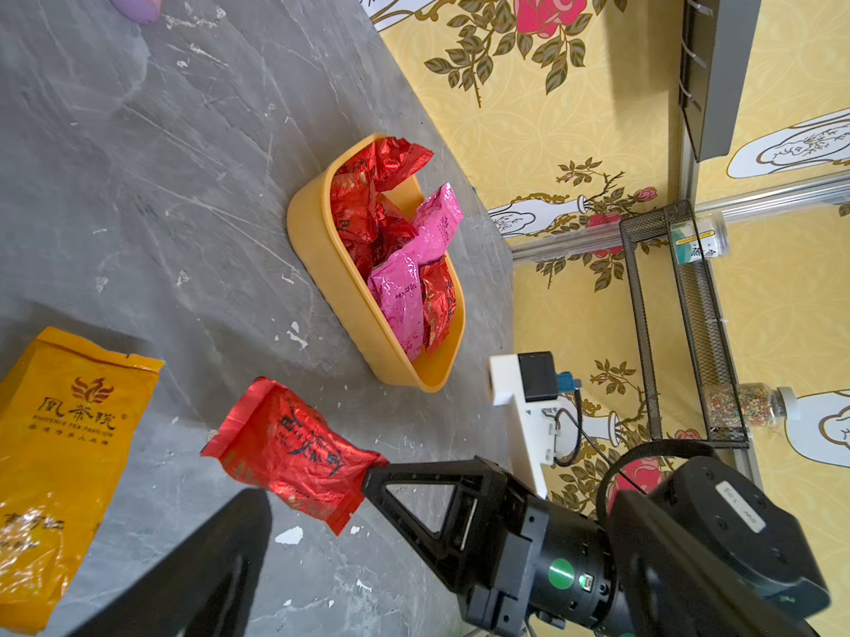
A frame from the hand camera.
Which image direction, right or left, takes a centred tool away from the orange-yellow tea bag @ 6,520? Right
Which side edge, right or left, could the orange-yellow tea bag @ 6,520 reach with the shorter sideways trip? Left
